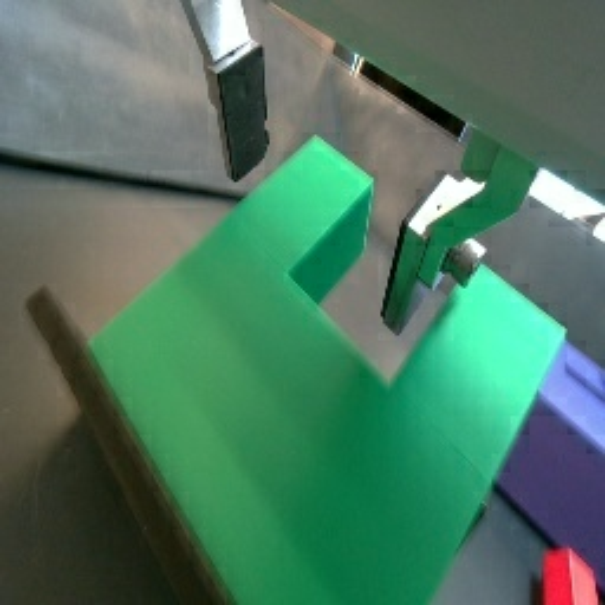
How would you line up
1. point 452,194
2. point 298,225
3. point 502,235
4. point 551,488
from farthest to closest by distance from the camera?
point 502,235 → point 551,488 → point 298,225 → point 452,194

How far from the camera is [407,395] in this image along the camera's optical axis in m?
0.102

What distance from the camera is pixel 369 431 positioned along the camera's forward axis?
0.321 feet

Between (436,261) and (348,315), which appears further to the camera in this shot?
(348,315)

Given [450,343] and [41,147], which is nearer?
[450,343]

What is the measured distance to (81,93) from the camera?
0.828ft

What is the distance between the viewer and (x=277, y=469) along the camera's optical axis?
0.093 meters

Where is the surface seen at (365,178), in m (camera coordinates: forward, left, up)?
(0.146, -0.027, 0.037)

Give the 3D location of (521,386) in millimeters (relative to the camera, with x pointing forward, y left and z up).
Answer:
(102, -63, -18)

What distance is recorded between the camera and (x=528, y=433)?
21.3 centimetres

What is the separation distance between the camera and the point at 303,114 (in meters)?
0.508

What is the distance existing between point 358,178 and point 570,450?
0.560 feet

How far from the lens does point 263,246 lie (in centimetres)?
12.8

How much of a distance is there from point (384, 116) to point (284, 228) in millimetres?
493

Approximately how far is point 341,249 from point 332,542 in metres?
0.086

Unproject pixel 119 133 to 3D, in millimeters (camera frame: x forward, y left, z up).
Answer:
(271, 131, 94)

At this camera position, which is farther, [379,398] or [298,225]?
[298,225]

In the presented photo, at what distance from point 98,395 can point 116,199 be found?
19.4 cm

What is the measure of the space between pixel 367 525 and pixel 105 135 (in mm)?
265

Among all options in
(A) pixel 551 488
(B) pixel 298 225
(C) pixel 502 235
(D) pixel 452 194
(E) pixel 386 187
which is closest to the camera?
(D) pixel 452 194

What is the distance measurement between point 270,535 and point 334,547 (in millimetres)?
15

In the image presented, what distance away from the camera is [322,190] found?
142 millimetres

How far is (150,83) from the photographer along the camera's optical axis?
0.988 ft
